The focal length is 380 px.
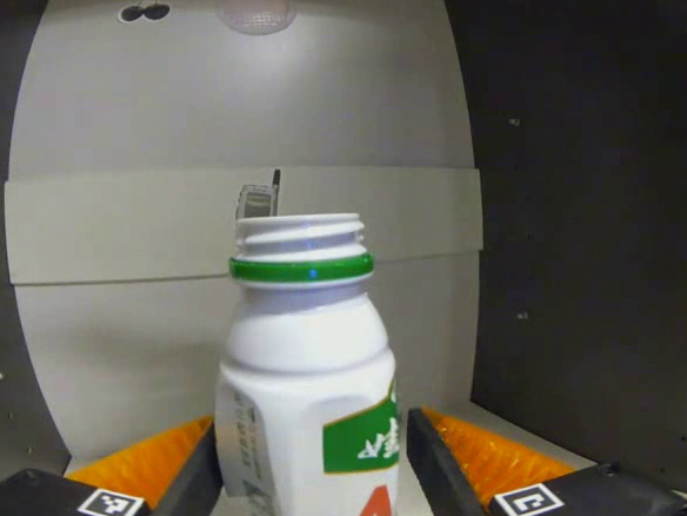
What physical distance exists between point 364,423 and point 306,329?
0.03 metres

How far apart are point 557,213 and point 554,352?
0.11 metres

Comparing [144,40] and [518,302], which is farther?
[518,302]

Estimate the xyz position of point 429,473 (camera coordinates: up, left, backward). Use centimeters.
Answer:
(-8.7, -3.2, -11.2)

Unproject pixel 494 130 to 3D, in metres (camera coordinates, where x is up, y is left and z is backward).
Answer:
(0.112, -0.122, -0.266)

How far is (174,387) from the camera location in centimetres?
22.6

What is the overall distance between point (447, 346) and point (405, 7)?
1.123ft

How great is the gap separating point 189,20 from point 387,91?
0.541 ft

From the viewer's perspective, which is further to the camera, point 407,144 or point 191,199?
point 407,144

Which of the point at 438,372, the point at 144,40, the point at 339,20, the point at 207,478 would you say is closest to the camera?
the point at 207,478

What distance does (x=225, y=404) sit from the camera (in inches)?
3.69

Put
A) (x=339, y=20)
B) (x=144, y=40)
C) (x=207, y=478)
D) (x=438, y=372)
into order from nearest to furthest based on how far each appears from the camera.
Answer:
(x=207, y=478) → (x=144, y=40) → (x=339, y=20) → (x=438, y=372)

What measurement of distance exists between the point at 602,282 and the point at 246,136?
25.4 centimetres

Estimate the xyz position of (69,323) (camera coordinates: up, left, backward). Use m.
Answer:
(-0.052, 0.178, -0.197)

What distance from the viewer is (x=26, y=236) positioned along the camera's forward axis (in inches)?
7.09

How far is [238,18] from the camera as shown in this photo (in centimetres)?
22.0

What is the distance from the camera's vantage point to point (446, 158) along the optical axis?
0.28m

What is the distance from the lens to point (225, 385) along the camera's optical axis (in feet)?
0.30

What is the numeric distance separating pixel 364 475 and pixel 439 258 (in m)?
0.22

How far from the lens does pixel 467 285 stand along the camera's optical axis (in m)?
0.30

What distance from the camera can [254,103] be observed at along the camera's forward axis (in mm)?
231

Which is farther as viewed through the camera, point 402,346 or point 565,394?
point 402,346

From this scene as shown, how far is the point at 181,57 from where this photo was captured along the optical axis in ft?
0.69
